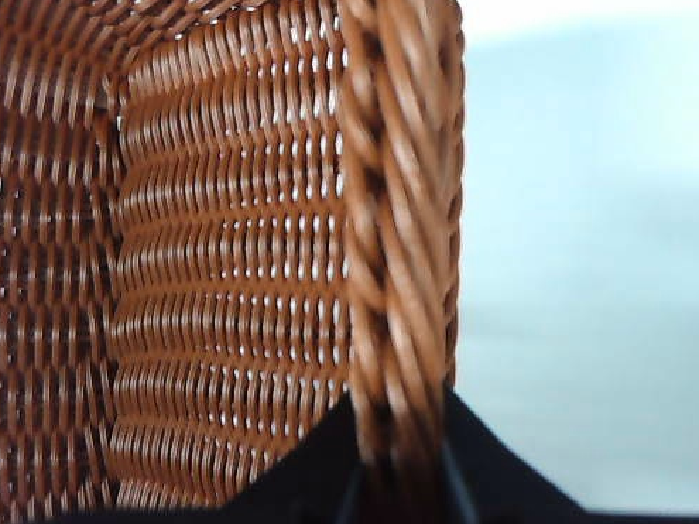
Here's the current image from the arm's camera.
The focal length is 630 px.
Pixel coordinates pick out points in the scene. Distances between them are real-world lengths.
point-to-point distance point 172,209–point 466,437: 17.0 cm.
point 629,438 vs point 466,437 nearer: Point 466,437.
point 311,143 camera distance: 20.0 cm.
